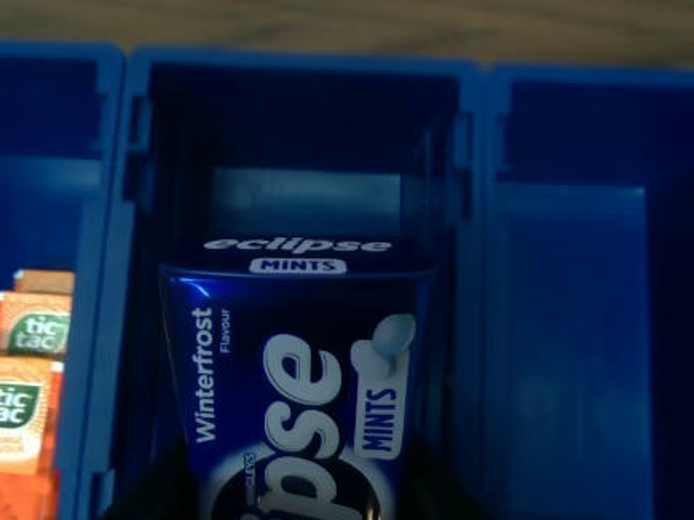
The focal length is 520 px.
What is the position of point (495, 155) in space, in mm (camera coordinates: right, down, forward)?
(40, -28, 145)

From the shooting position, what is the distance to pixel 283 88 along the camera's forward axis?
15.3 centimetres

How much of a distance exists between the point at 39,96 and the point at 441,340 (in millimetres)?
141

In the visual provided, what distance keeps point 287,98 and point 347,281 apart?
107 millimetres

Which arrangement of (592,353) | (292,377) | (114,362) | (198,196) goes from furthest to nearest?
(592,353) > (198,196) > (114,362) > (292,377)

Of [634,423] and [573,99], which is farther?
[634,423]

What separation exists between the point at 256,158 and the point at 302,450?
15.4 centimetres

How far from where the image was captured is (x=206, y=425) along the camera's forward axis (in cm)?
6.9

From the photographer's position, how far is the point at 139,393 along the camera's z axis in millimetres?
138

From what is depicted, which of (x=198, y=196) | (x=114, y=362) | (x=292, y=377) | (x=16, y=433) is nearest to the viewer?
(x=292, y=377)

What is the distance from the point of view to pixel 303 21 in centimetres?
24.0

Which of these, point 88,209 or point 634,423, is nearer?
point 88,209

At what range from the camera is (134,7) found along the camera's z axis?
236 millimetres

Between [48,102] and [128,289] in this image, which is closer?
[128,289]

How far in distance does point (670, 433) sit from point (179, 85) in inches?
8.32

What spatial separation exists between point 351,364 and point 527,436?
0.549ft

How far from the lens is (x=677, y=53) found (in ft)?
0.811

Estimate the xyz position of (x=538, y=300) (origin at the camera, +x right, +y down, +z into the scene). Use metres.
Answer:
(0.078, 0.017, 0.219)

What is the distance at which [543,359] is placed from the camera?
215mm

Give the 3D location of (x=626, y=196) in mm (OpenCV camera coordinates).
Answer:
(117, -26, 228)

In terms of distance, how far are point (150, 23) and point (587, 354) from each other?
239mm

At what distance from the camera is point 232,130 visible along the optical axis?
0.180 meters

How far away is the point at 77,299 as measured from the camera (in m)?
0.125
